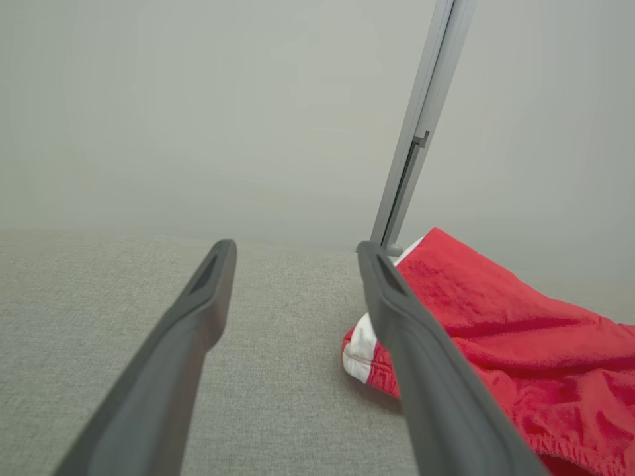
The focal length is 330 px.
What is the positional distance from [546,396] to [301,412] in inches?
7.04

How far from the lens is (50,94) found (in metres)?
0.56

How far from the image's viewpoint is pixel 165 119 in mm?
603

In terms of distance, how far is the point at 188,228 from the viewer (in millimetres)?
710

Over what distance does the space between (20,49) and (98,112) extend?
0.16 metres

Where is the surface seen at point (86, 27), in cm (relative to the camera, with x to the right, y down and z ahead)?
(-39.7, -36.3, 52.0)

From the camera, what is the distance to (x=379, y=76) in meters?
0.60

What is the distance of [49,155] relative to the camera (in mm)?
617

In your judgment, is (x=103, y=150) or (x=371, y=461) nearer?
(x=371, y=461)

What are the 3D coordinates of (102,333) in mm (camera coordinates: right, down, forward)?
(-167, 74, 247)

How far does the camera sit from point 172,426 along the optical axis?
2.31 inches

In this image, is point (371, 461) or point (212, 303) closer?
point (212, 303)

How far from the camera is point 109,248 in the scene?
1.187 ft

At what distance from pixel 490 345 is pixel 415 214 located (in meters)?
0.51

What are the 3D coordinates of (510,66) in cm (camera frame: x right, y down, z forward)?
(36.7, -32.8, 60.9)

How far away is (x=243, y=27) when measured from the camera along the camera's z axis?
21.40 inches

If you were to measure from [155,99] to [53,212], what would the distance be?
34.8 centimetres

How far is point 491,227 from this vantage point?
0.77 m

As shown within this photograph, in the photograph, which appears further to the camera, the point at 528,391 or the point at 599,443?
the point at 528,391

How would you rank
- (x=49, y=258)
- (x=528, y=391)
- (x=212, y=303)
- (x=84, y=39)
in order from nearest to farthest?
(x=212, y=303)
(x=528, y=391)
(x=49, y=258)
(x=84, y=39)

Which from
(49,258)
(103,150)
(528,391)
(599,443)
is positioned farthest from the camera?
(103,150)

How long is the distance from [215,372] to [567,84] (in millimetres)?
802

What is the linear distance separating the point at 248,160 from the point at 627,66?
0.78 metres
